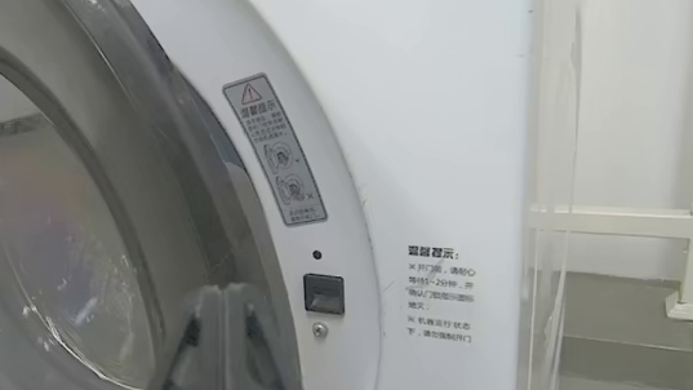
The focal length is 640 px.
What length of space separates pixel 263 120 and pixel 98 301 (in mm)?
198

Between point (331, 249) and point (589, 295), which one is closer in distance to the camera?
point (331, 249)

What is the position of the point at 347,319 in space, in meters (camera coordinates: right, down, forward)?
(-0.001, 0.064, 0.334)

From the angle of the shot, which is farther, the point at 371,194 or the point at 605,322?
the point at 605,322

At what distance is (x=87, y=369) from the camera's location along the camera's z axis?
1.444ft

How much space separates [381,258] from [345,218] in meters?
0.028

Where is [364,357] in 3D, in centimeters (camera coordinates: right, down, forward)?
(0.7, 8.3, 33.4)

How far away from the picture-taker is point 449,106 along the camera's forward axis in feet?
0.889

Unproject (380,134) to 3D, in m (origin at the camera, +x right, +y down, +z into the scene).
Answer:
(0.012, -0.026, 0.283)

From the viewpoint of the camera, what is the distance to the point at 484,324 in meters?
0.295

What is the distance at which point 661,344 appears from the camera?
964 millimetres

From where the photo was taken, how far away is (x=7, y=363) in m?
0.448

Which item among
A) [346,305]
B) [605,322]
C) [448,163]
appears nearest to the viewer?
[448,163]

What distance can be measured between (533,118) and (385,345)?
0.403 feet

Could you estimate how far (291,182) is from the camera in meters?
0.321

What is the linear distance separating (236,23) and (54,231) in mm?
210

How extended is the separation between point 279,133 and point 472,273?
0.110 m

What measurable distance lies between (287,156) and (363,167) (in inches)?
1.84

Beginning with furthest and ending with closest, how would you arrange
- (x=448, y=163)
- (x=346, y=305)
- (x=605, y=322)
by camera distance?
1. (x=605, y=322)
2. (x=346, y=305)
3. (x=448, y=163)

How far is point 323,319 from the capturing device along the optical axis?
340 mm

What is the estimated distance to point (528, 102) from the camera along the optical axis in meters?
0.265

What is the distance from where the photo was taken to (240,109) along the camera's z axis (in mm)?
316
